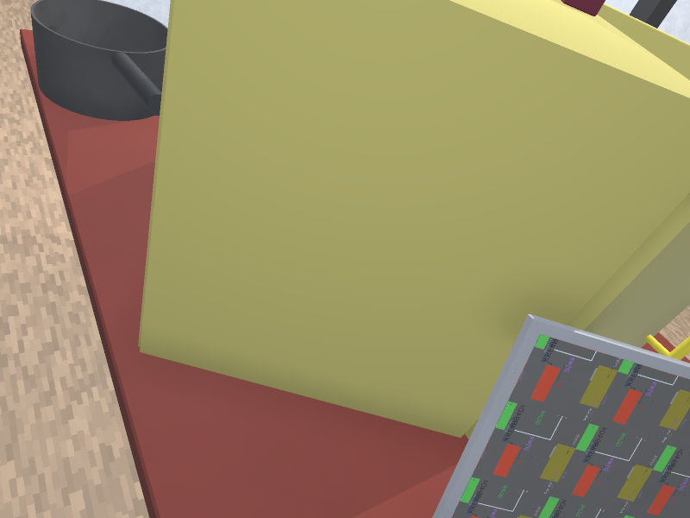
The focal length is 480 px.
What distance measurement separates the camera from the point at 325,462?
1.284 feet

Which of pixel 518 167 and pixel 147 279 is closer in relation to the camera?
pixel 518 167

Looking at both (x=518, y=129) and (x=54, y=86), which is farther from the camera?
(x=54, y=86)

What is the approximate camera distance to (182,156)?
0.29m

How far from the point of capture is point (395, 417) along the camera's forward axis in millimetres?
440

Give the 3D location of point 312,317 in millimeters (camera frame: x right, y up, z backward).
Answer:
(-24, -44, -367)

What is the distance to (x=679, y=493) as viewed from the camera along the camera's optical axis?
360 millimetres

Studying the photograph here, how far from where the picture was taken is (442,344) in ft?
1.23

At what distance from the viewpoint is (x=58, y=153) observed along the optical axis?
56.4 centimetres

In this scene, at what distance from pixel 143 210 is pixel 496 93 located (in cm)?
41.9

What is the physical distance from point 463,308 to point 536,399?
0.08m

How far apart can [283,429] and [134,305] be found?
0.18m

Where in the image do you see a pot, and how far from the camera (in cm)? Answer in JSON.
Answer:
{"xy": [94, 68], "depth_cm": 59.8}

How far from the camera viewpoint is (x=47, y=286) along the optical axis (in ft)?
4.32

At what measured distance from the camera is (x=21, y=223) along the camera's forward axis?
1450 millimetres

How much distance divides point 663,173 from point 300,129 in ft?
0.68

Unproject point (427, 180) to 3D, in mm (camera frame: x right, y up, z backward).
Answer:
(49, 47, -287)

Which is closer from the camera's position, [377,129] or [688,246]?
[377,129]
